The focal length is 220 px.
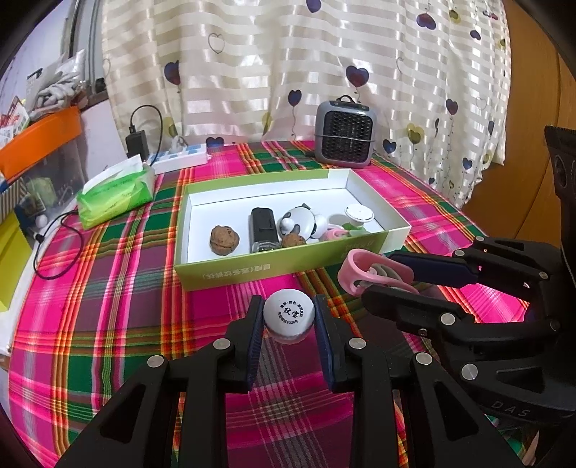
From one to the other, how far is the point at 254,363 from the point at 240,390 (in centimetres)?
1.3

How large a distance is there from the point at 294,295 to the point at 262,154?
16.18 inches

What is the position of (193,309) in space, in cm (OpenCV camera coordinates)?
(-8.1, 5.5, 17.2)

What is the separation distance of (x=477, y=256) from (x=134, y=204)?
1.272 feet

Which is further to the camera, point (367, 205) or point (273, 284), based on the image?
point (367, 205)

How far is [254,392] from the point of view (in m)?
0.13

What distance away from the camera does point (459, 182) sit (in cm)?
68.8

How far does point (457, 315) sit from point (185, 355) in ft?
0.57

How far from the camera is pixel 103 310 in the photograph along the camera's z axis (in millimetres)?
154

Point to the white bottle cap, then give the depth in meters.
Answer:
(288, 313), 0.107 meters

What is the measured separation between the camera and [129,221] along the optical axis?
259 mm

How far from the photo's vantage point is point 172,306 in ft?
0.56

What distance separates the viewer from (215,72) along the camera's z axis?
1.152 feet

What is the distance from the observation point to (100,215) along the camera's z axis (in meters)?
0.24

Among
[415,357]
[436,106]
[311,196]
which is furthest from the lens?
[436,106]

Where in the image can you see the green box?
[252, 274]

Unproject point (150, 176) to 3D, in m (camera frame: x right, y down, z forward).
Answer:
(-0.216, -0.106, 0.287)

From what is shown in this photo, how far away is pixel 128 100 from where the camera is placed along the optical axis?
0.32m

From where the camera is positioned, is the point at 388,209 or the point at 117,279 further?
the point at 388,209
